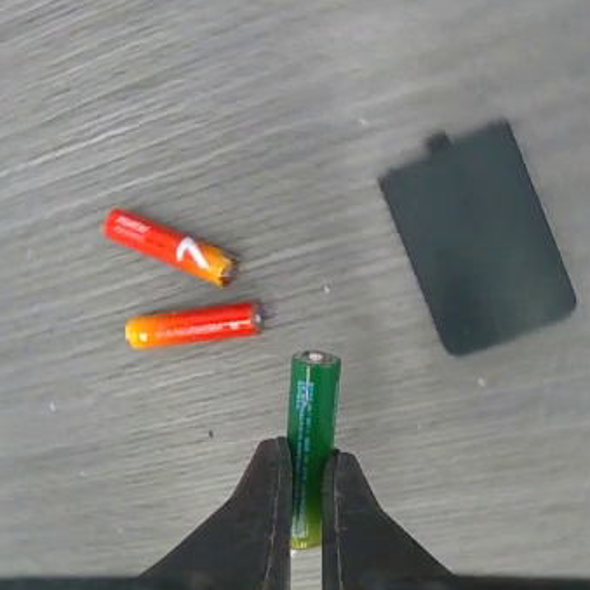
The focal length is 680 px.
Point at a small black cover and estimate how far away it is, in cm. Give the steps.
Location: (465, 204)
Endpoints: (438, 136), (516, 337)
Apparent size = √((516 − 438)² + (337 − 136)²) = 216 px
Real size ≈ 6.0 cm
Distance = focal length × real size ÷ apparent size = 680 × 6.0 ÷ 216 = 18.9 cm
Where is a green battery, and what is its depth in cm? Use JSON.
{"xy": [314, 369], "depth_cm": 13.8}
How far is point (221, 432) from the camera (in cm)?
22.0
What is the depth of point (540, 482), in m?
0.20
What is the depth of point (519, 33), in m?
0.18
